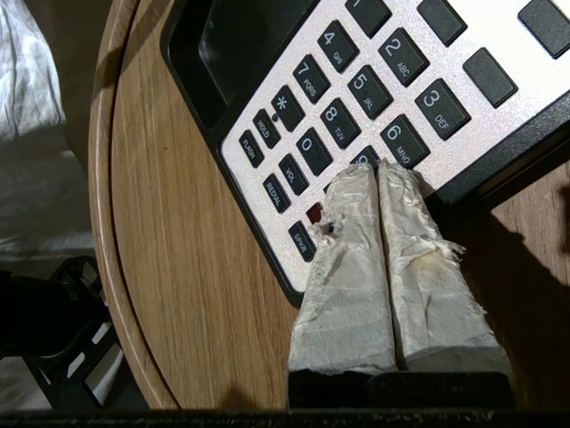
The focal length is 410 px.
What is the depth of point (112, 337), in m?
0.489
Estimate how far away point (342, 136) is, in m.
0.148
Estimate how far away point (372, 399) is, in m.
0.065
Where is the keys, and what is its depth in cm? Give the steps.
Location: (369, 91)
Edge pixels: (356, 73), (383, 110)
Size in pixels = sqrt((383 - 356)^2 + (110 - 73)^2) = 46 px
True size: about 1.6 cm
Depth = focal length * true size / size in pixels = 410 * 1.6 / 46 = 14.3 cm
